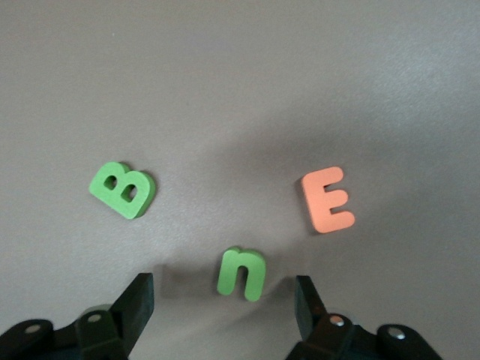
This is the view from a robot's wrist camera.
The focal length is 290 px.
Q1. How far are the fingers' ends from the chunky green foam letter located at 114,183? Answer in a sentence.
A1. From the end effector fingertips to the chunky green foam letter located at 114,183 it is 87 millimeters.

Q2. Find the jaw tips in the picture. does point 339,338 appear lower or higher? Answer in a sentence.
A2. In the picture, point 339,338 appears lower than the jaw tips.

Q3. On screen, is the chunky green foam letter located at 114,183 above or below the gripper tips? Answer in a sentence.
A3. In the photo, the chunky green foam letter located at 114,183 is above the gripper tips.

